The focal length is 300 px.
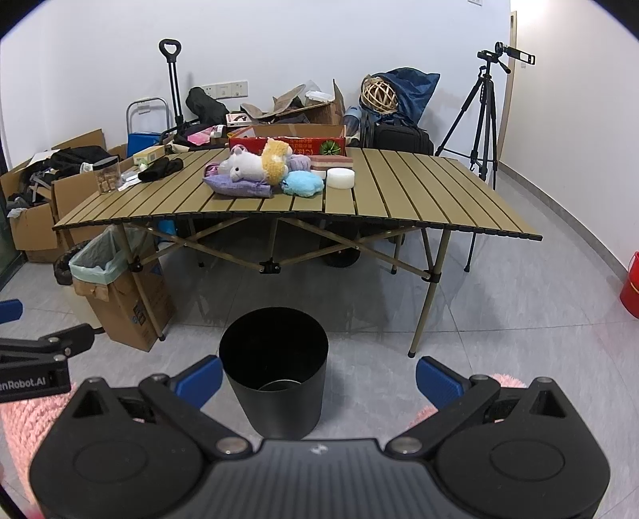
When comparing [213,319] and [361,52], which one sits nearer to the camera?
[213,319]

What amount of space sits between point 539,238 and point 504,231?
0.106 m

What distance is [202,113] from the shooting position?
1239mm

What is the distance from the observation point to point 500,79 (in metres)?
1.154

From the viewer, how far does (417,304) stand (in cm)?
108.4

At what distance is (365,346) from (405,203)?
0.506 m

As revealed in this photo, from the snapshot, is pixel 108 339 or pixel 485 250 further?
pixel 485 250

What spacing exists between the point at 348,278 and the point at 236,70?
124.2cm

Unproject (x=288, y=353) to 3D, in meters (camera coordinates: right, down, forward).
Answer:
(-0.084, 0.168, 0.742)

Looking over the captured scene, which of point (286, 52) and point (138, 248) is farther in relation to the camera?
point (286, 52)

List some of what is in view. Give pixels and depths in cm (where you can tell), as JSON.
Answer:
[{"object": "black cloth", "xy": [160, 169], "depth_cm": 70.7}, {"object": "red bucket", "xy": [630, 284]}, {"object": "slatted folding table", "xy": [399, 188], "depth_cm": 64.4}, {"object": "tripod", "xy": [483, 116]}, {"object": "clear jar", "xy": [107, 174]}, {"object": "pale green bag", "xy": [100, 264]}]

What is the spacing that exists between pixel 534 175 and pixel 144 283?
322.1 centimetres

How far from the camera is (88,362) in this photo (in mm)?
805

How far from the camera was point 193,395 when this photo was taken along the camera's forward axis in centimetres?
9.9

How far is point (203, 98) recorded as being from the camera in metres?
1.226

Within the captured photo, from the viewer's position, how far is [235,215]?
535 mm

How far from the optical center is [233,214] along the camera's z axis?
53.3 cm

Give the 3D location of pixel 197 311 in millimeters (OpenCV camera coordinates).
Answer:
(-459, 90, 1033)
